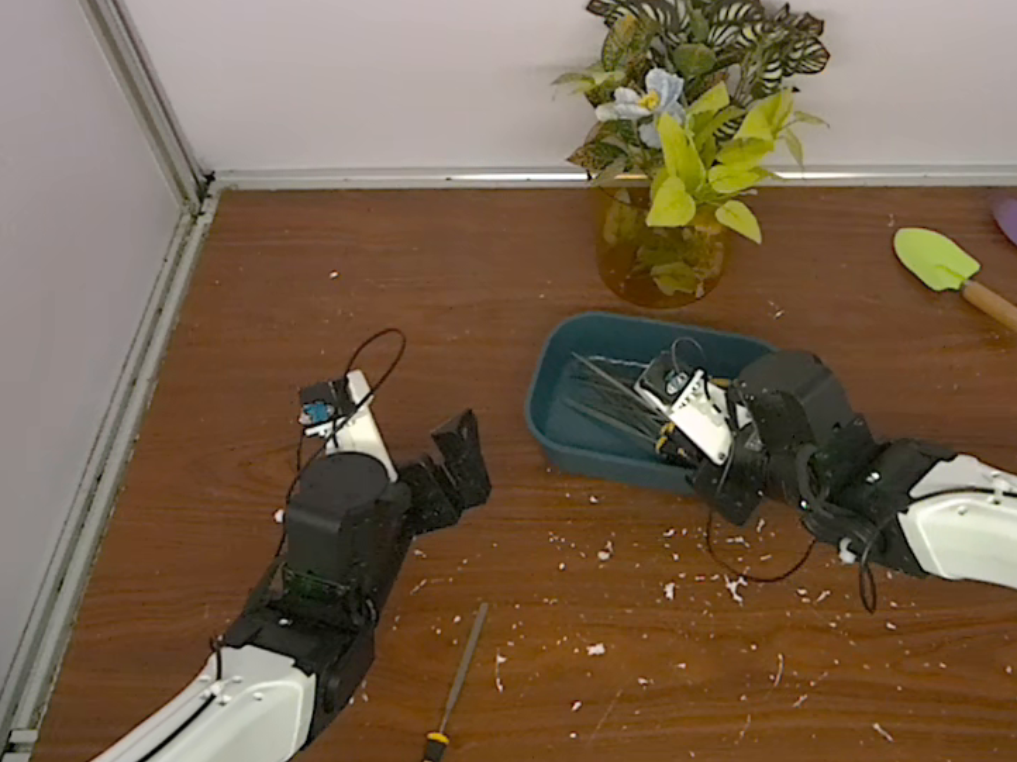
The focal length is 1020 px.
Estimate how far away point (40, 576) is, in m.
0.983
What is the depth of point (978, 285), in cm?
112.0
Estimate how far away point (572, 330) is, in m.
1.022
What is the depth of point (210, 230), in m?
1.213
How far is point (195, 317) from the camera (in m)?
1.125
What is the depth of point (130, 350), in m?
1.155
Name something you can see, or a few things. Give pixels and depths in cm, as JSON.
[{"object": "artificial plant bouquet", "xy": [693, 99], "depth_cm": 98.7}, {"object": "amber glass vase", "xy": [659, 269], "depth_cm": 112.2}, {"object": "green trowel wooden handle", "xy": [937, 259], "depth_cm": 116.1}]
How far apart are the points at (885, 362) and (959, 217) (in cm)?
23.3
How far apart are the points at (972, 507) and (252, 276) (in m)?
0.851
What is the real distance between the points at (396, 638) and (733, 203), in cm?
48.6
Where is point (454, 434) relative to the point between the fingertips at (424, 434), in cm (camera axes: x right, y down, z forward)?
4.0, -1.4, -8.8
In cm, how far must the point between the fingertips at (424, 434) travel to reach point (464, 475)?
10.1
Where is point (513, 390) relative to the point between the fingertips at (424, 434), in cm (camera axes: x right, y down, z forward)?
6.7, -2.7, 9.1
